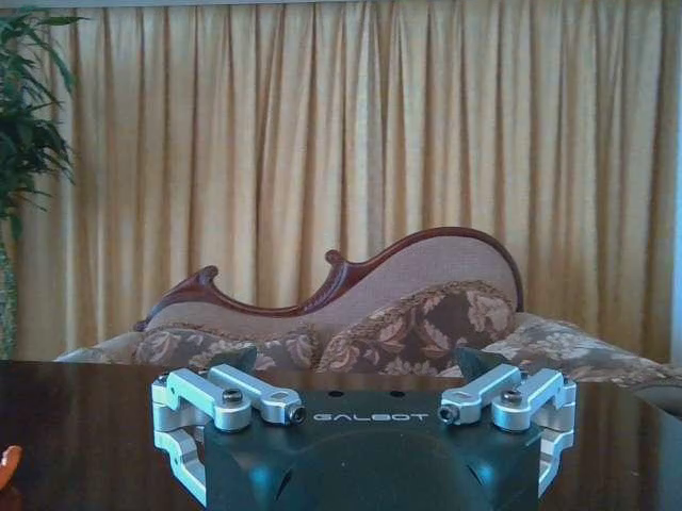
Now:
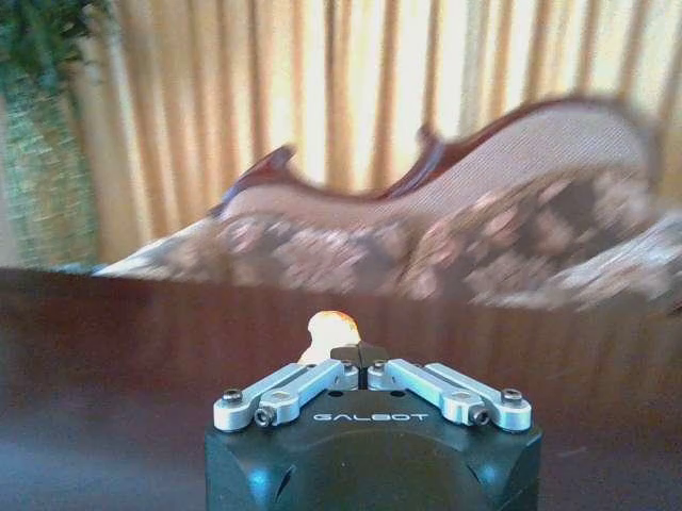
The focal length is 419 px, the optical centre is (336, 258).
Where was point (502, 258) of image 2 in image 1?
[392, 363]
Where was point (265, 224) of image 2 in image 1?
[184, 335]
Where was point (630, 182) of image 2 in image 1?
[491, 295]
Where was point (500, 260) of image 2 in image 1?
[391, 365]
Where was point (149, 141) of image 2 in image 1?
[86, 262]
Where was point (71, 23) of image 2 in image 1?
[26, 161]
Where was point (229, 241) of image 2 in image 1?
[148, 350]
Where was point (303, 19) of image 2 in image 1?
[235, 165]
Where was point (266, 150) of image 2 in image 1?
[196, 271]
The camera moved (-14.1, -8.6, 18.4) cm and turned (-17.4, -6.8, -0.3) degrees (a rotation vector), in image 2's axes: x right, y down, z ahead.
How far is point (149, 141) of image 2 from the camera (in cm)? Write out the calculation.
In image 1: (86, 262)
Lens distortion: small
Without the rotation = (86, 262) rotated by (17.4, 6.8, 0.3) degrees = (141, 134)
Disparity in x = 141 - 149 = -8 px, too small to triangulate
Depth by eye: about 233.7 cm
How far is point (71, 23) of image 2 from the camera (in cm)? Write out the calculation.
In image 1: (26, 161)
Lens distortion: small
Without the rotation = (26, 161) rotated by (17.4, 6.8, 0.3) degrees = (66, 25)
Disparity in x = 66 - 71 = -5 px, too small to triangulate
Depth by eye: about 167.6 cm
